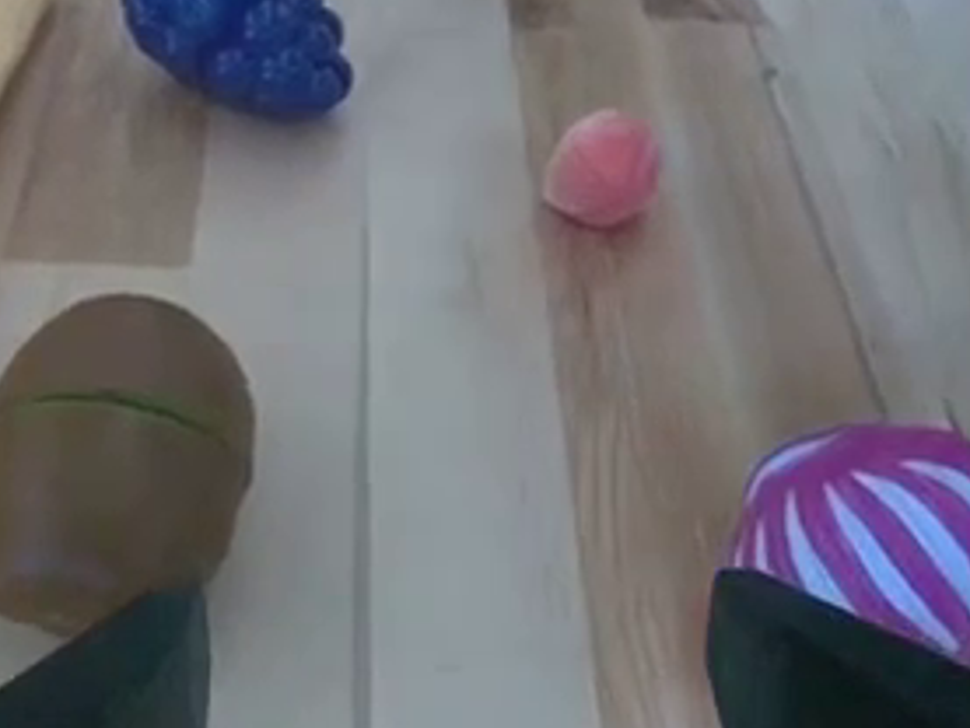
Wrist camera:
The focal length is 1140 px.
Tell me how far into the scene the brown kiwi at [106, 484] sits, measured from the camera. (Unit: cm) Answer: Approx. 19.3 cm.
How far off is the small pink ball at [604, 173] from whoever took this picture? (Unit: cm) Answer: Approx. 28.2 cm.
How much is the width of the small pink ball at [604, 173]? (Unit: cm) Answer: Approx. 2.6 cm.
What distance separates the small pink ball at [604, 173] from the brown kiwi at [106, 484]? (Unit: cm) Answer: Approx. 15.4 cm.
